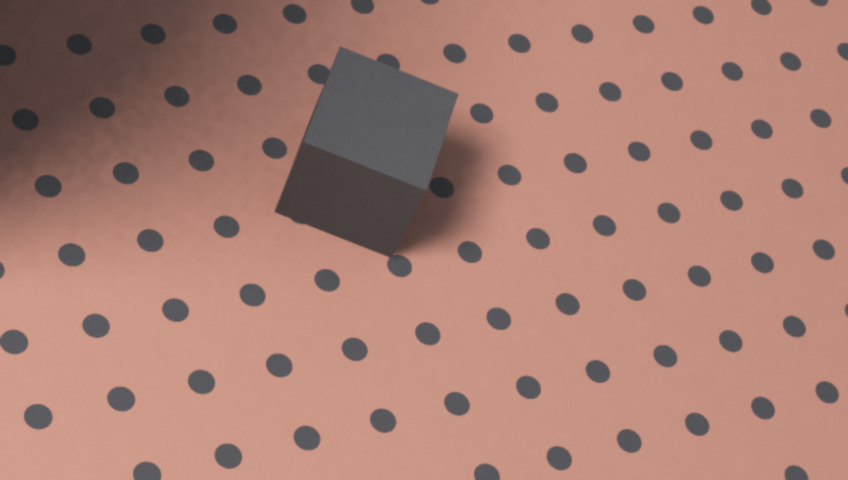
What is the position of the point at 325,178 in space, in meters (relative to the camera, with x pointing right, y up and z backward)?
(-0.038, 0.024, -0.849)

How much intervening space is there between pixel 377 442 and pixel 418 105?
13.3 cm

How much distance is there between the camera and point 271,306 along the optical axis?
85.2 cm

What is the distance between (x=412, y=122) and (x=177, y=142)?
98 millimetres

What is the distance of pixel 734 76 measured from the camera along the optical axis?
38.67 inches

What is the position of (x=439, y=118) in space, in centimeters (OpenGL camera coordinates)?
(0.6, 4.7, -85.9)

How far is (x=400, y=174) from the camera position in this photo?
2.753ft

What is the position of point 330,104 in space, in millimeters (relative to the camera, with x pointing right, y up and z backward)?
(-36, 52, -847)

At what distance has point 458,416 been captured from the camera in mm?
849

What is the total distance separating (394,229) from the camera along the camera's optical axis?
33.99 inches

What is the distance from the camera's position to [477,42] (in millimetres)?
951

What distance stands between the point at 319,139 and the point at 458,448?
0.424ft

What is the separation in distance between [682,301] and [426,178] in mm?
134

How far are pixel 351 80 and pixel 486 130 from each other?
0.091 metres

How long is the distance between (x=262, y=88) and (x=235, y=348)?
0.124 m

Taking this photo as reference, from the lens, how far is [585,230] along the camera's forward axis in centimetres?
91.4

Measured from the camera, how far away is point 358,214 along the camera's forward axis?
33.93 inches

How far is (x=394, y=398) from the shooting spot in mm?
845
